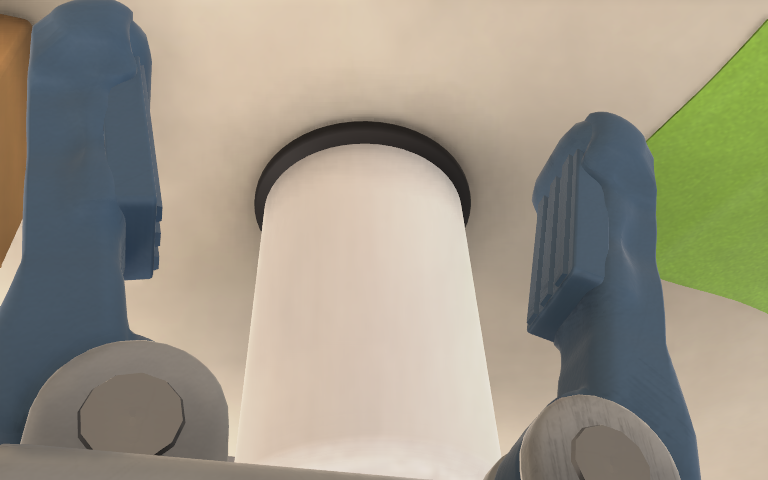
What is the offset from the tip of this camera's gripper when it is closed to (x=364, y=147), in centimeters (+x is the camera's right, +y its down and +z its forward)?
(-0.6, -2.3, 22.0)

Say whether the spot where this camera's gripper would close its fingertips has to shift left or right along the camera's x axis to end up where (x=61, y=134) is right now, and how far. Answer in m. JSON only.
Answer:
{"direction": "left", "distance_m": 0.038}

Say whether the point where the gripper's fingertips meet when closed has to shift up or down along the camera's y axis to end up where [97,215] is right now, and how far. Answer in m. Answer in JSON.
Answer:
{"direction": "down", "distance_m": 0.020}

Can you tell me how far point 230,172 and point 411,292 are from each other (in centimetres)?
14.2

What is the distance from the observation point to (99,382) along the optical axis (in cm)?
6.5

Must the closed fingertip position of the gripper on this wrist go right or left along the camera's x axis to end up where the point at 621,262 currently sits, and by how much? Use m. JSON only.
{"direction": "right", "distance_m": 0.039}

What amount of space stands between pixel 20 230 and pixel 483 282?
0.283 meters

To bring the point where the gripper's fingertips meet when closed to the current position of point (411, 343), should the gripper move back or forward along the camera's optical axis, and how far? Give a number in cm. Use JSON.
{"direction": "forward", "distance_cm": 14.5}

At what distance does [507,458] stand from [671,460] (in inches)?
0.72

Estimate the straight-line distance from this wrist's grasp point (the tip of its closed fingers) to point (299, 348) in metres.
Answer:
0.164

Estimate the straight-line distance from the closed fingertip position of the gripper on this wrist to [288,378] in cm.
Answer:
16.3

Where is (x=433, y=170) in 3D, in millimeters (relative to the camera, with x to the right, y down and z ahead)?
(25, -36, 350)

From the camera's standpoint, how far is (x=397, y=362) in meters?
0.258

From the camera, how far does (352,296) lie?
278 mm

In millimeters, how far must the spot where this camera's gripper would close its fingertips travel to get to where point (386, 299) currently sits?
163

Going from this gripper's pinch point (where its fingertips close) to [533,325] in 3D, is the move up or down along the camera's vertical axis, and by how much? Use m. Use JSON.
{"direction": "down", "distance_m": 0.036}

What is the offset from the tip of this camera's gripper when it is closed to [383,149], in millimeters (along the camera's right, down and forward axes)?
(4, -22, 221)

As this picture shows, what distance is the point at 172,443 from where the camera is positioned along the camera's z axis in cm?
6.3

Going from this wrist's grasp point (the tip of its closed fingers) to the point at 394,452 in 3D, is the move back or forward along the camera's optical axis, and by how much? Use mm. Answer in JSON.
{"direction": "forward", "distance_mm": 114}

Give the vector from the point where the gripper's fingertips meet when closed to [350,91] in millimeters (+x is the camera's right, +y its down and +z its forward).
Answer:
(-12, -50, 215)
